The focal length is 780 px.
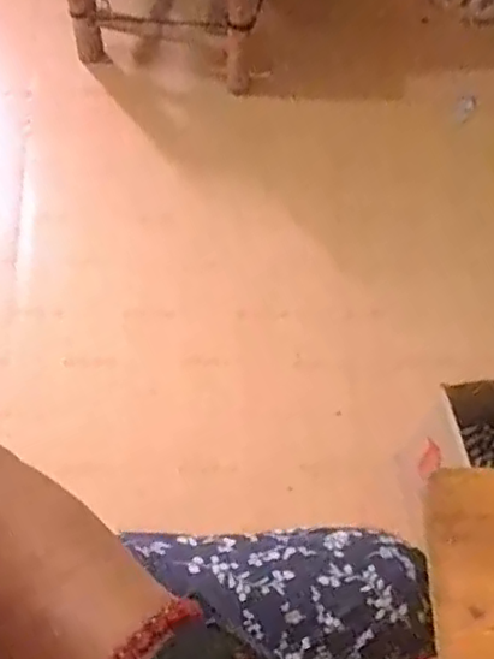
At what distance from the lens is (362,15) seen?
1373 millimetres

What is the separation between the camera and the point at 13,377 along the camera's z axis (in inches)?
43.01

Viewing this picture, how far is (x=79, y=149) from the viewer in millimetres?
1326

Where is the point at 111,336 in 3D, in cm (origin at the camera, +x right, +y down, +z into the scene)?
(-20.0, 1.3, 114.8)

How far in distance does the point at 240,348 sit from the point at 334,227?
0.780ft

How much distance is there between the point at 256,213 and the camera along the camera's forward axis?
126.8cm

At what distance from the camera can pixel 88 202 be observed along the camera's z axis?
1.296 m

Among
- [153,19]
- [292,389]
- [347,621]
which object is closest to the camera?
[347,621]

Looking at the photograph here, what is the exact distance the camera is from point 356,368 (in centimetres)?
111.8

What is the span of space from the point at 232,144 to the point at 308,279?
283 millimetres

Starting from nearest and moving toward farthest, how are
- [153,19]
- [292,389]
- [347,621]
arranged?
1. [347,621]
2. [292,389]
3. [153,19]

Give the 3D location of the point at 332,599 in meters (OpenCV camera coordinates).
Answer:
(0.058, 0.183, 0.510)

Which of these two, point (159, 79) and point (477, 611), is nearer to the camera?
point (477, 611)

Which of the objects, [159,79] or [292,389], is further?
[159,79]

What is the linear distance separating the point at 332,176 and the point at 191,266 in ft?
0.840

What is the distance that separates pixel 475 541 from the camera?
21.23 inches

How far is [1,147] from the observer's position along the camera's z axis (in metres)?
1.319

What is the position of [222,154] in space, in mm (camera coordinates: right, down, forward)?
(-41, -275, 1319)

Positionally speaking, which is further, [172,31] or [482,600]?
[172,31]

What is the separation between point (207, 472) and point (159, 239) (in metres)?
0.407

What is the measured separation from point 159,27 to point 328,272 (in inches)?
18.72

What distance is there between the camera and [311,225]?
1231 millimetres

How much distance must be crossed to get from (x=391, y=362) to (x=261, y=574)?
2.138 ft
